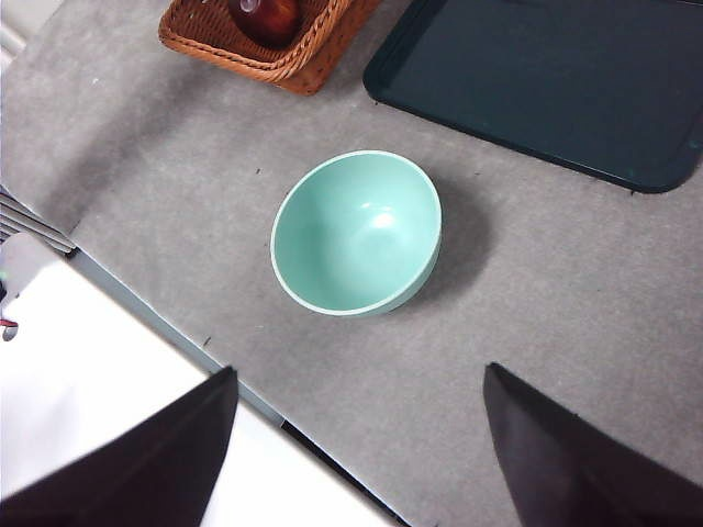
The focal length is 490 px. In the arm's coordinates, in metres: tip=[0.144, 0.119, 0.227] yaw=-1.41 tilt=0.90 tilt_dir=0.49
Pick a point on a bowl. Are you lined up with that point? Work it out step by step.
Bowl: pixel (357, 232)
Where the gripper would land if it went straight down: (491, 457)
Gap right in the picture ≈ -0.083 m
Gap up in the picture ≈ 0.165 m
Picture right, in the arm's axes = (cos(yaw), sin(yaw)) = (cos(-1.41), sin(-1.41)) = (0.160, -0.987)
Picture up, in the arm's axes = (-sin(yaw), cos(yaw)) = (0.987, 0.160)
Move = gap right × picture right + gap up × picture up = -0.083 × (0.160, -0.987) + 0.165 × (0.987, 0.160) = (0.150, 0.108) m
Goal = tip + move = (0.144, 0.119) + (0.150, 0.108) = (0.294, 0.227) m
Length of the move = √(0.150² + 0.108²) = 0.185 m
Lined up (within 0.02 m)? 0.185 ≥ 0.02, so no
